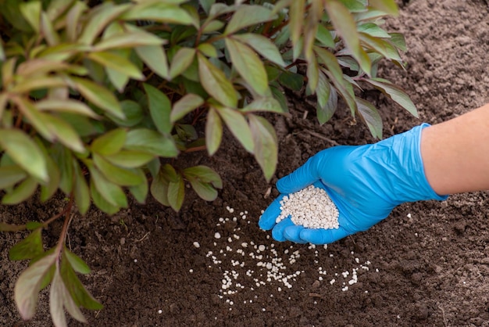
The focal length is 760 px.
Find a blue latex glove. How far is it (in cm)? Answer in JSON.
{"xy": [355, 186], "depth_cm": 83.3}
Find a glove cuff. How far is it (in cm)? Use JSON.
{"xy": [418, 167], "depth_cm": 80.4}
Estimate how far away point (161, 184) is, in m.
0.722
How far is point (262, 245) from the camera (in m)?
0.868
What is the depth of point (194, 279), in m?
0.854
